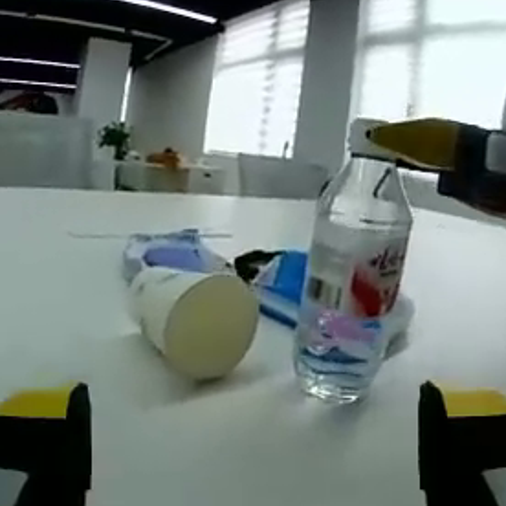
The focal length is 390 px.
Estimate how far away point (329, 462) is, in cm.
17.4
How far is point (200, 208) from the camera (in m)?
1.028
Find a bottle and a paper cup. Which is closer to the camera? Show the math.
Bottle: pixel (363, 209), depth ≈ 21.5 cm
Paper cup: pixel (200, 318), depth ≈ 23.8 cm
Compare the depths: 21.5 < 23.8
Closer to the camera: bottle
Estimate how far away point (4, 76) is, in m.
4.722
